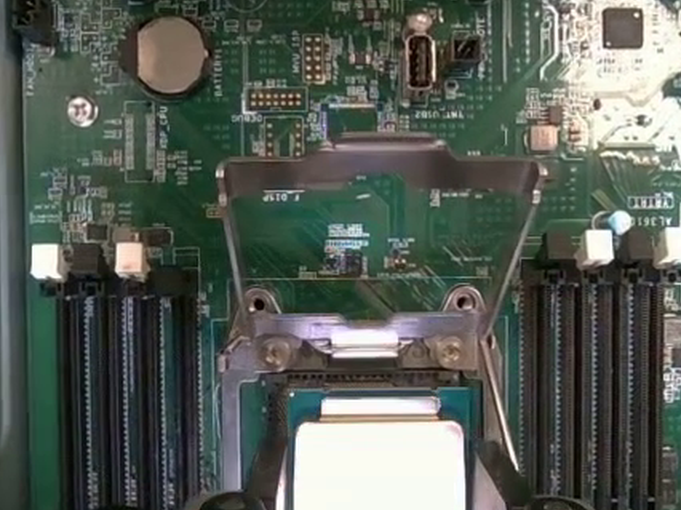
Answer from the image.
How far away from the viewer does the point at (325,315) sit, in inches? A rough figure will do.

6 inches

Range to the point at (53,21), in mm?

168 millimeters

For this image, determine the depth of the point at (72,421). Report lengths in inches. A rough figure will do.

6 inches

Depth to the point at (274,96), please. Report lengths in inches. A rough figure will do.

7 inches

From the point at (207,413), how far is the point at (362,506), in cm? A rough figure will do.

5 centimeters

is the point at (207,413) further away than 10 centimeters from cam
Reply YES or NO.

YES

